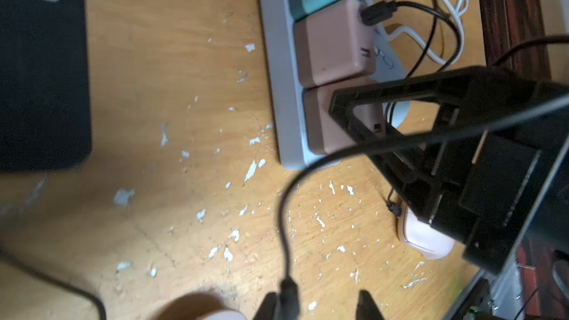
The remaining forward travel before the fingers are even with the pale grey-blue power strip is 10.8 cm.
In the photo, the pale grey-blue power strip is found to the left of the gripper.
